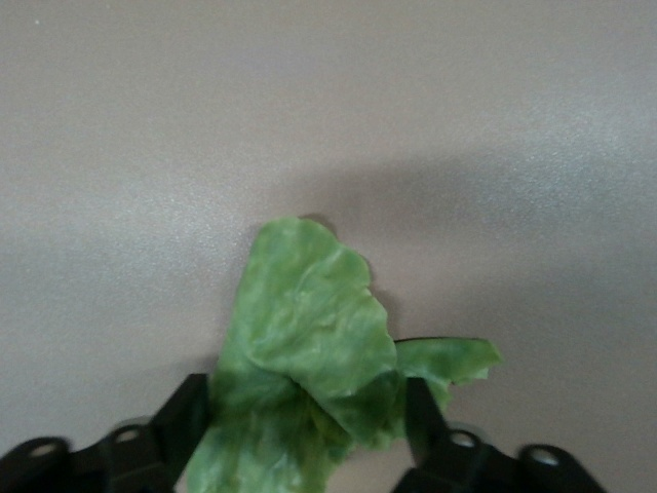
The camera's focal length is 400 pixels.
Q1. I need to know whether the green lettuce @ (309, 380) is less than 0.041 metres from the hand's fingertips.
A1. yes

